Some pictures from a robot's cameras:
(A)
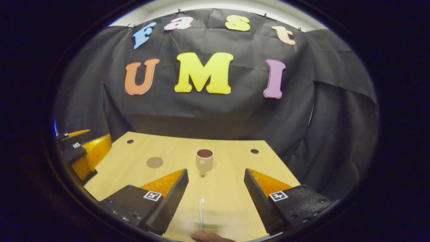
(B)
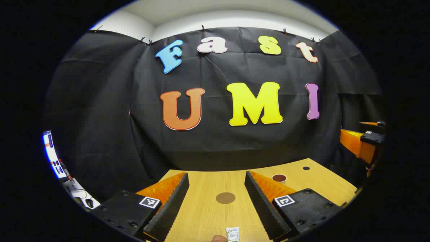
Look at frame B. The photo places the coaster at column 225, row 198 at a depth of 0.366 meters.
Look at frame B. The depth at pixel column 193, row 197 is 0.380 meters.
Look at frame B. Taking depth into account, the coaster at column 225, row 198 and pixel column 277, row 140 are 0.470 meters apart.
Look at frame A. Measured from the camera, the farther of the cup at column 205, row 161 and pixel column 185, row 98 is pixel column 185, row 98.
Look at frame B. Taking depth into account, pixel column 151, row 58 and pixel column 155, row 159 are 0.881 meters apart.
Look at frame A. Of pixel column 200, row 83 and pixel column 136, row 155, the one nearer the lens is pixel column 136, row 155.
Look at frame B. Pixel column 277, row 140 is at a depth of 0.608 meters.
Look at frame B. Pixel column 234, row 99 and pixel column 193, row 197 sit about 0.594 meters from each other.
